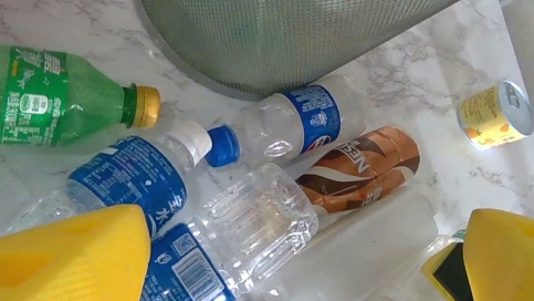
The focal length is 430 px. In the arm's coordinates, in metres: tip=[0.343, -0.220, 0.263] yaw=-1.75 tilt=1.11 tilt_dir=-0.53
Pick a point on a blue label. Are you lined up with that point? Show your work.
Blue label: at (185, 298)
Where the gripper would land if it went straight down: (90, 284)
Gap right in the picture ≈ 0.041 m
Gap up in the picture ≈ -0.009 m
Picture right, in the arm's axes = (cos(yaw), sin(yaw)) = (cos(-1.75), sin(-1.75)) = (-0.178, -0.984)
Picture up, in the arm's axes = (-sin(yaw), cos(yaw)) = (0.984, -0.178)
Move = gap right × picture right + gap up × picture up = 0.041 × (-0.178, -0.984) + (-0.009) × (0.984, -0.178) = (-0.016, -0.039) m
Target = tip + move = (0.343, -0.220) + (-0.016, -0.039) = (0.327, -0.259) m
Length of the move = √((-0.016)² + (-0.039)²) = 0.042 m
Lined up (within 0.02 m)? 0.042 ≥ 0.02, so no
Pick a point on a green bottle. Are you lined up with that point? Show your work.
Green bottle: at (14, 95)
Where the gripper would land if it went straight down: (90, 284)
Gap right in the picture ≈ -0.071 m
Gap up in the picture ≈ 0.092 m
Picture right, in the arm's axes = (cos(yaw), sin(yaw)) = (cos(-1.75), sin(-1.75)) = (-0.178, -0.984)
Picture up, in the arm's axes = (-sin(yaw), cos(yaw)) = (0.984, -0.178)
Move = gap right × picture right + gap up × picture up = -0.071 × (-0.178, -0.984) + 0.092 × (0.984, -0.178) = (0.103, 0.053) m
Target = tip + move = (0.343, -0.220) + (0.103, 0.053) = (0.446, -0.167) m
Length of the move = √(0.103² + 0.053²) = 0.116 m
Lined up (within 0.02 m)? 0.116 ≥ 0.02, so no
